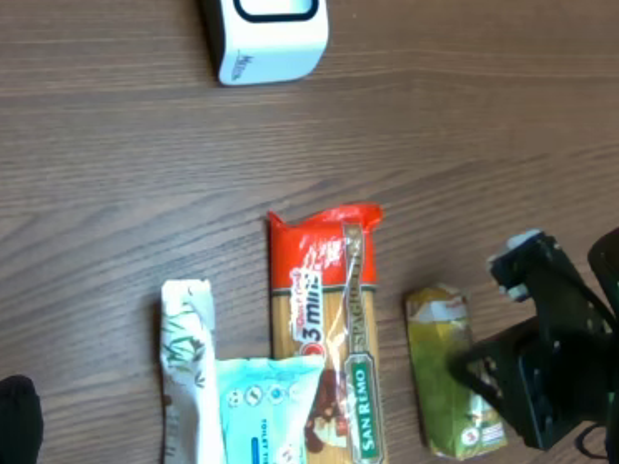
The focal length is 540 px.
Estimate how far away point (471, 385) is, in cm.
39.8
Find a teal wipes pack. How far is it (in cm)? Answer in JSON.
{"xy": [267, 386], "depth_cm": 37.7}
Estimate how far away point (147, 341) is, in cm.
38.8
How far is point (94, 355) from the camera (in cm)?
37.3
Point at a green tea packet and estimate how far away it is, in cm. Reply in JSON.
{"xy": [463, 424], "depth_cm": 41.6}
